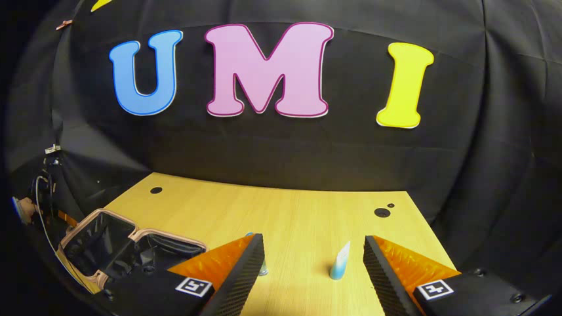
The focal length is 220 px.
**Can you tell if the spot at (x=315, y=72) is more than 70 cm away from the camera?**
no

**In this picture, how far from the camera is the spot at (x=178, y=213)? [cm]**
63.4 cm

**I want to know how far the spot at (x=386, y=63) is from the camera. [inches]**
18.7 in

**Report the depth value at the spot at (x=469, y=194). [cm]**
54.9 cm

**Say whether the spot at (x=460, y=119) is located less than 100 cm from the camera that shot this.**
yes

